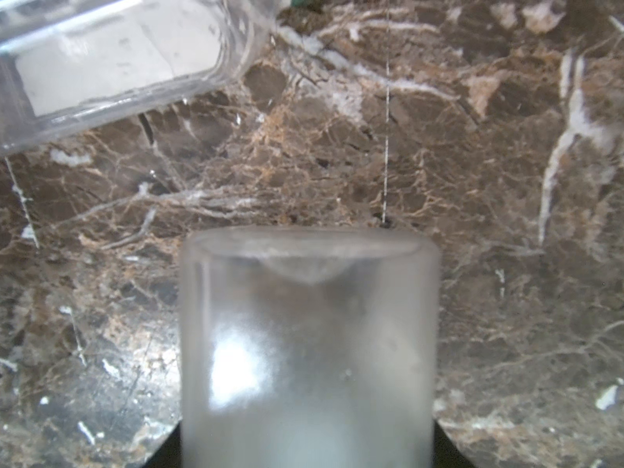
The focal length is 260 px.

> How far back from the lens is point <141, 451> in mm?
107
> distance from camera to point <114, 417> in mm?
106
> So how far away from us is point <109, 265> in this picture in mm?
102
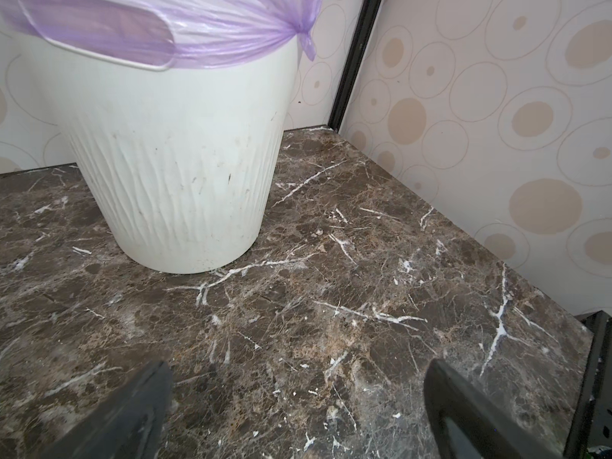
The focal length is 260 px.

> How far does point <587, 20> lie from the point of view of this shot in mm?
415
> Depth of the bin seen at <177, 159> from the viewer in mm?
216
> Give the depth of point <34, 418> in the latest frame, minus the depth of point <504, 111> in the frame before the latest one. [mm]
112
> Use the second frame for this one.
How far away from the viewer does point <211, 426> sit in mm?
243
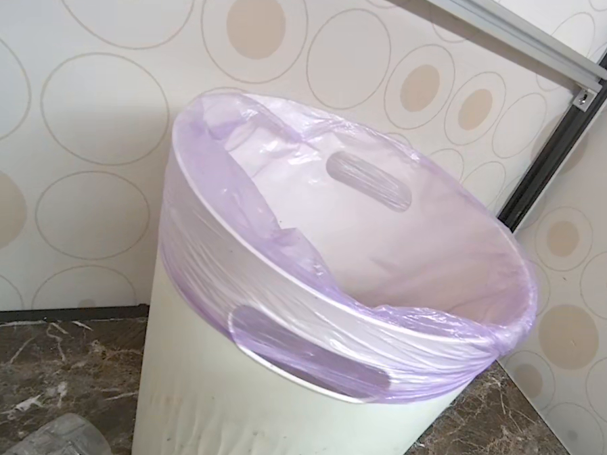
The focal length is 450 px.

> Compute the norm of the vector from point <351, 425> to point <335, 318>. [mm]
79
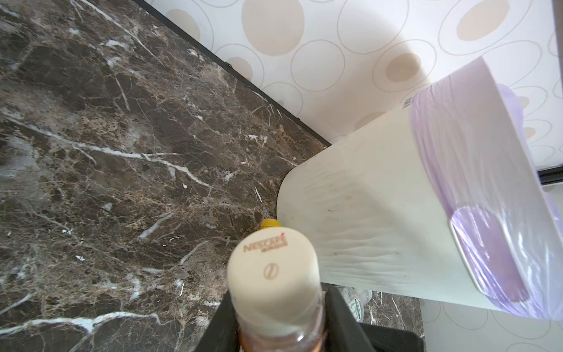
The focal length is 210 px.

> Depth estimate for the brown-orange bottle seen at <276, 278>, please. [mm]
66
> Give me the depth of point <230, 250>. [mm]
303
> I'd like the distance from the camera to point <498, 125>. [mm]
161
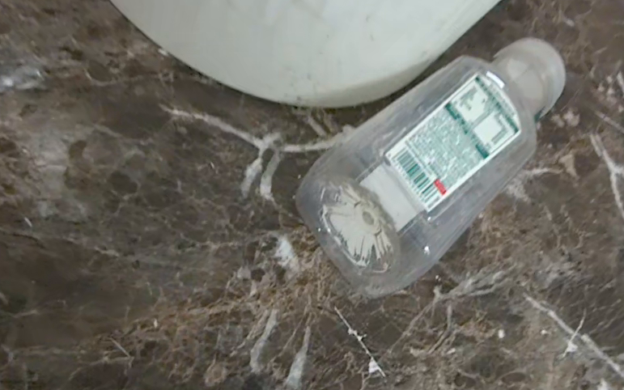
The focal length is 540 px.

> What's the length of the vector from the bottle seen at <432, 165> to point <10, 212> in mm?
151
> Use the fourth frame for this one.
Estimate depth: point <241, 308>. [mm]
66
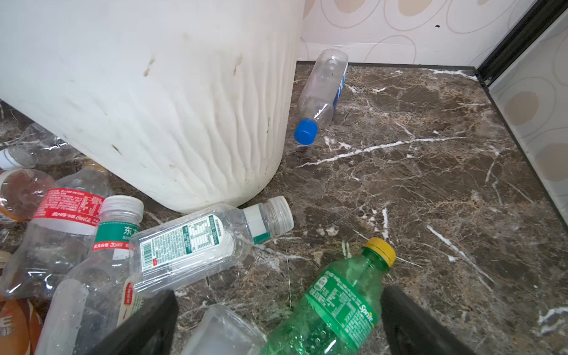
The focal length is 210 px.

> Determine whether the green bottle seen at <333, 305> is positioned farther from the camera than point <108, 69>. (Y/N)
Y
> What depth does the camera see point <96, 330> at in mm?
169
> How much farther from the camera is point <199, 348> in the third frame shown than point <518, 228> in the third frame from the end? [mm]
110
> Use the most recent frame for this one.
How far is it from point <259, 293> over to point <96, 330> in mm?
143
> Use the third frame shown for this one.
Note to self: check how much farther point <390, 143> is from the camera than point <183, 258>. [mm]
166
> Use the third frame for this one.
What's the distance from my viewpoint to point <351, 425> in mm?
250
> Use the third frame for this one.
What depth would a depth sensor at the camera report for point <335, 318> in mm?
208
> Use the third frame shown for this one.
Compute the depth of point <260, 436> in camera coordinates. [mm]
266
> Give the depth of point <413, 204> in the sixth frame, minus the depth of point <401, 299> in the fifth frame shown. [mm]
41
